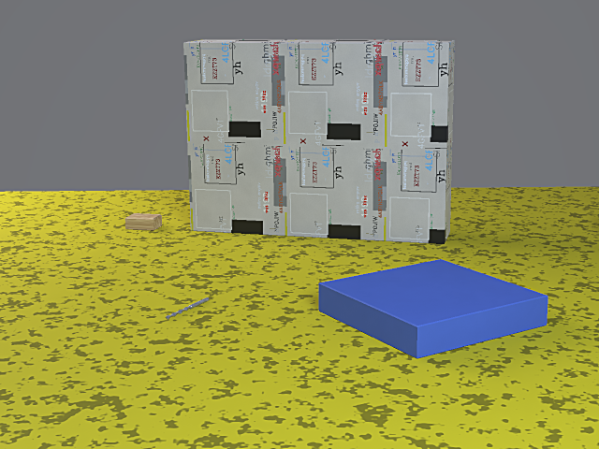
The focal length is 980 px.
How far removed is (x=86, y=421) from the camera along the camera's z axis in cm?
59.5

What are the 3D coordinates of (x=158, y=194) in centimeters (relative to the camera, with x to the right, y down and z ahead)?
(-18.2, -3.9, 126.4)

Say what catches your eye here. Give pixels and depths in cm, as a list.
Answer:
- box (321, 137): 100.4 cm

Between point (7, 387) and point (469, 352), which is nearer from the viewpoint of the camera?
point (7, 387)

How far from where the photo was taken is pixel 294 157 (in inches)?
40.01

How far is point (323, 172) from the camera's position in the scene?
101.2 cm

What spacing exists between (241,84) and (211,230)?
0.162m

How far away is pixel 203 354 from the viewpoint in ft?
2.302

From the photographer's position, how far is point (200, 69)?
1020 millimetres

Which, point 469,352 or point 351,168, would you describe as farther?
point 351,168

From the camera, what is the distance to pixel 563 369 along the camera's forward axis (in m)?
0.666

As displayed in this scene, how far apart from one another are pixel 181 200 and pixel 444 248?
15.09 inches

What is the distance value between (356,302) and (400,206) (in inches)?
10.76

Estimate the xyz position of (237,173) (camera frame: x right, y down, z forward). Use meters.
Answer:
(-0.066, -0.054, 1.036)

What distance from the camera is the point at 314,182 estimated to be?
1.017 m

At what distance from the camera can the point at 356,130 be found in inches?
39.09

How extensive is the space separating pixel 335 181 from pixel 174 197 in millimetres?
301

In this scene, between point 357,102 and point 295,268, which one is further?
point 357,102
